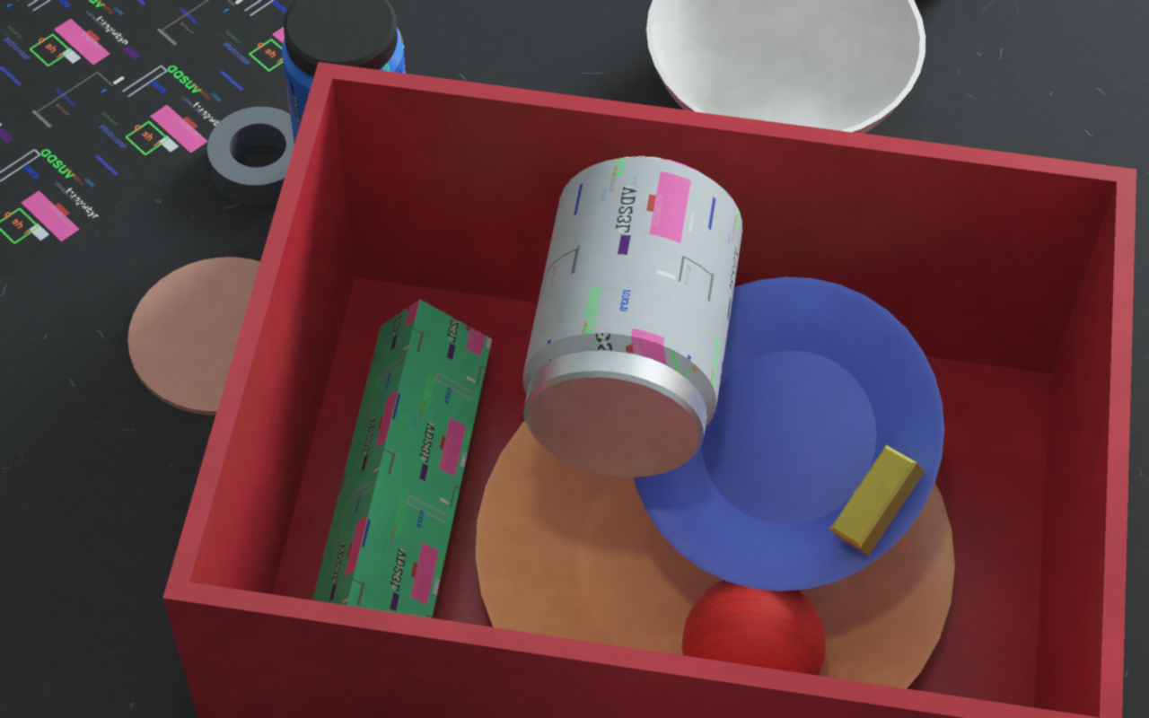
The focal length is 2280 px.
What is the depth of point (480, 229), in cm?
119.9
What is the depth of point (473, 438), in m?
1.198
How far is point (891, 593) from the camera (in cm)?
113.8
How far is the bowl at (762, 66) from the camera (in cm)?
128.6
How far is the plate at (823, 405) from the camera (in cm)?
108.5
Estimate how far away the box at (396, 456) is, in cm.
116.0
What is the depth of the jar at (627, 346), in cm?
105.8
